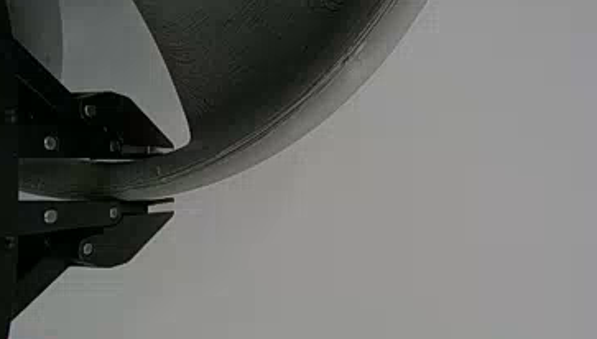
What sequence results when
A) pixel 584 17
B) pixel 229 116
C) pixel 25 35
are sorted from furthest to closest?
pixel 584 17
pixel 25 35
pixel 229 116

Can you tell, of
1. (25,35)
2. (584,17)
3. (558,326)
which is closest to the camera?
(25,35)

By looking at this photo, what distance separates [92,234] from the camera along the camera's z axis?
4.60 inches

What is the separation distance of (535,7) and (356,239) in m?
0.19

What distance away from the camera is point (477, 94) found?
0.23m

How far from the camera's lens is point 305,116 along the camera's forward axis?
4.42 inches

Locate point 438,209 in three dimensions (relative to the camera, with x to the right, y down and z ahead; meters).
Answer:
(0.095, 0.028, 0.237)

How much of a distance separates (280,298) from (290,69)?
18.2cm

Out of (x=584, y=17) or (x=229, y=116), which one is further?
(x=584, y=17)

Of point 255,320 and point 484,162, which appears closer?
point 484,162

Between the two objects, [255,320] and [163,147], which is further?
[255,320]

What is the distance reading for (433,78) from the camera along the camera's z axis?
0.745 ft

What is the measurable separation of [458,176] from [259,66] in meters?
0.16

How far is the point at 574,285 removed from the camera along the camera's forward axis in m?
0.23

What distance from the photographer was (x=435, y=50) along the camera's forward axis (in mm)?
225

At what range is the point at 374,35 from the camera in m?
0.10

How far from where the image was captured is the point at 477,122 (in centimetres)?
22.7

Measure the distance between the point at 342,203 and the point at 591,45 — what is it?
0.608ft

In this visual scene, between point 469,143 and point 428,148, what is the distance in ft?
0.09

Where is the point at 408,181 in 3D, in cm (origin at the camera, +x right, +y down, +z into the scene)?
(7.5, 0.8, 23.7)

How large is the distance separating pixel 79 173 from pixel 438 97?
7.93 inches

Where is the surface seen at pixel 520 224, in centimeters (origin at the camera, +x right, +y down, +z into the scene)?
(15.1, 3.7, 23.1)

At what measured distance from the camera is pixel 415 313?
0.812 feet
